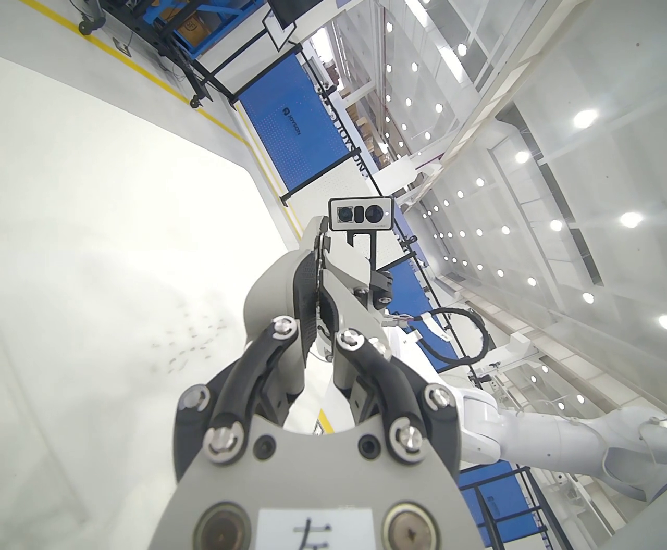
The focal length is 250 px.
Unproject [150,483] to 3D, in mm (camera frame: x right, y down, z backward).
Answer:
(-141, 169, -187)

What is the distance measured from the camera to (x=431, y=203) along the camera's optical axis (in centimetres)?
657.8

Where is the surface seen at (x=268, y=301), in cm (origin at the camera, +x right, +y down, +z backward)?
(-2.4, 1.1, -10.8)

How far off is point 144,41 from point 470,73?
15.633 feet

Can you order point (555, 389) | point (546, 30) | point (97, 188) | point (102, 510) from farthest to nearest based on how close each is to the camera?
point (555, 389), point (546, 30), point (97, 188), point (102, 510)

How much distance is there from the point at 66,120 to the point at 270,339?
36.4 centimetres

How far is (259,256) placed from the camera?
0.53 m

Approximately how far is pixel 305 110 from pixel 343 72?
13.352 ft

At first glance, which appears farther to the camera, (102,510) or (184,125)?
(184,125)

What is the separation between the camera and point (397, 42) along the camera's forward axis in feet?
15.46

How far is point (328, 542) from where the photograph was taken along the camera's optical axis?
0.147 ft

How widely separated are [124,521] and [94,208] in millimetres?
275

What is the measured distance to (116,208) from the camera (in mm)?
266

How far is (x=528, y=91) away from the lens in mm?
3398

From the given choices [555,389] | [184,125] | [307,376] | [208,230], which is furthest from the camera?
[555,389]

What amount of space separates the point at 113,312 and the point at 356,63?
24.243ft

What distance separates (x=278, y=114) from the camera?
2.98 meters

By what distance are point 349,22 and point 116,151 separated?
7.16 m

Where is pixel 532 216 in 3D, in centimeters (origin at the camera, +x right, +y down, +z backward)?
(390.6, -108.4, -447.9)

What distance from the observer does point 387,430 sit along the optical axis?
0.06 meters

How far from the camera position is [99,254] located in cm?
22.7

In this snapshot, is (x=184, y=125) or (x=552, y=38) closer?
(x=184, y=125)

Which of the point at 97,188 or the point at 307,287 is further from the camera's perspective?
the point at 97,188
